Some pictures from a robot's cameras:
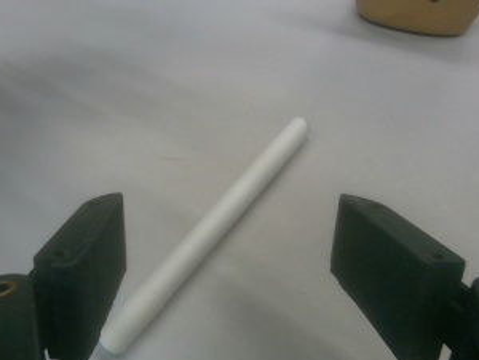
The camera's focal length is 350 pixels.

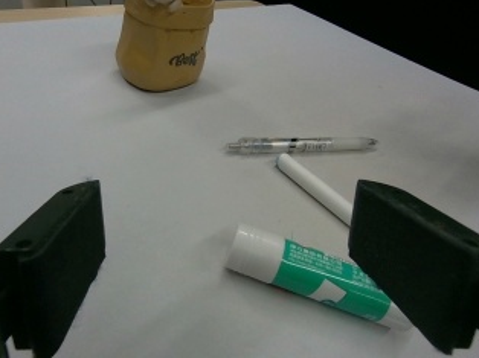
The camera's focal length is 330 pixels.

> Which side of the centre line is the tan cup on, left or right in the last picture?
left
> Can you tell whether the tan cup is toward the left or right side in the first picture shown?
right
